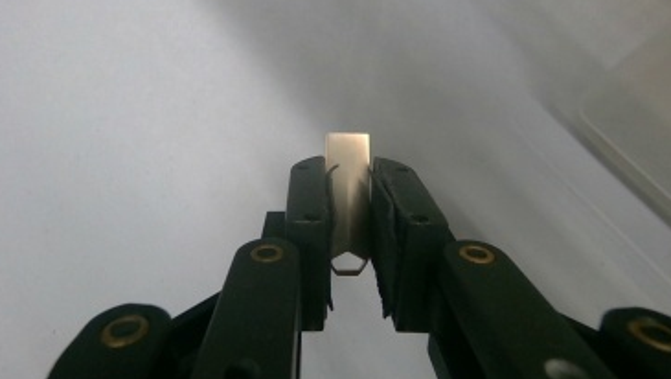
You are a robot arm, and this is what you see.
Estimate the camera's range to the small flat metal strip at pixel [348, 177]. Estimated at 3.7 in.
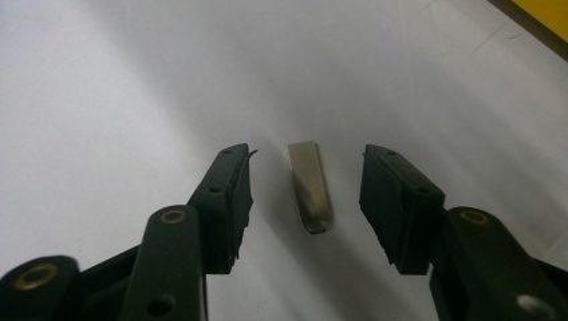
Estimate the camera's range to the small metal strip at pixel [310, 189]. Estimated at 4.8 in.
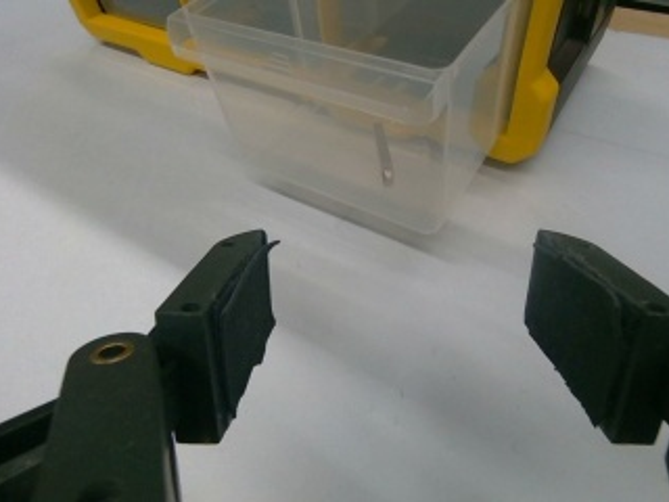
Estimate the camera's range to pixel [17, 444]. Estimated at 2.6 in.
